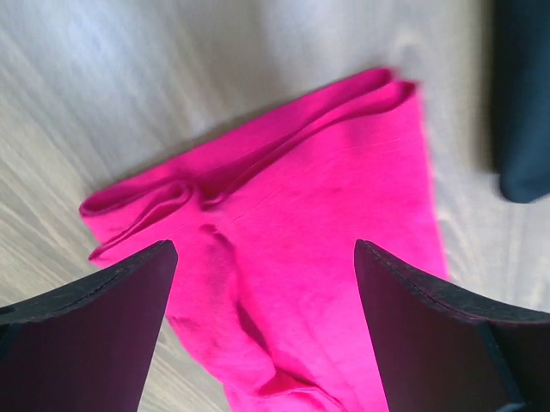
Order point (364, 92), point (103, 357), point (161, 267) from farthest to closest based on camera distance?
point (364, 92) → point (161, 267) → point (103, 357)

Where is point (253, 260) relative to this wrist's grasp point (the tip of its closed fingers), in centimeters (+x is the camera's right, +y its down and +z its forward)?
(-0.9, 1.5, 6.3)

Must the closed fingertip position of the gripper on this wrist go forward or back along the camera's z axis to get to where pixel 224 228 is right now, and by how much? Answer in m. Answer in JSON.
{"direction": "forward", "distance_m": 0.044}

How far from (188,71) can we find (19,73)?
0.232 feet

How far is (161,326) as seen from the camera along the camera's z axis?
0.239m

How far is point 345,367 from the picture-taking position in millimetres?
289

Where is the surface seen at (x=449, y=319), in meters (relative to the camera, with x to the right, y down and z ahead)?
(0.036, 0.023, 0.069)

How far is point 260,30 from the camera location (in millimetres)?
144

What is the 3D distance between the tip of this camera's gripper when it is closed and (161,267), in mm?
44

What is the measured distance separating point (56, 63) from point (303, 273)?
0.174 meters

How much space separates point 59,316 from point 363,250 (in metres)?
0.104

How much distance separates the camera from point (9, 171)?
0.164m

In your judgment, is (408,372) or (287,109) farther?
(287,109)

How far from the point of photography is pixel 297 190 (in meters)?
0.188

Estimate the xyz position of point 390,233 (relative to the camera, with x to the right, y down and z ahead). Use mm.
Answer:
(72, 15, 215)

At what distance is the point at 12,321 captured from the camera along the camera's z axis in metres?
0.064

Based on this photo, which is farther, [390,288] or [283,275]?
[283,275]

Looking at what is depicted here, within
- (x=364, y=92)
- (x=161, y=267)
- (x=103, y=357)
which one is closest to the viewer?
(x=103, y=357)

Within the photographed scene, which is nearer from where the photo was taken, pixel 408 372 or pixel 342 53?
pixel 408 372

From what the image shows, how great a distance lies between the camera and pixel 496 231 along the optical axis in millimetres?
227

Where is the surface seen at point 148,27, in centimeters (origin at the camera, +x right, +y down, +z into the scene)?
(-5.4, -7.6, 13.8)

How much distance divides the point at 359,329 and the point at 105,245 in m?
0.196

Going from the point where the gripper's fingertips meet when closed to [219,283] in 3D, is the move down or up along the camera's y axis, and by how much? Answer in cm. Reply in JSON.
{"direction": "down", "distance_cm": 3.0}

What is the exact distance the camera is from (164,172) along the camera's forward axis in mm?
172

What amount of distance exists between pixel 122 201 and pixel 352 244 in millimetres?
138

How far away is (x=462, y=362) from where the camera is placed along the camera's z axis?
0.212 ft

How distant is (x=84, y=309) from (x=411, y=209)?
0.595ft
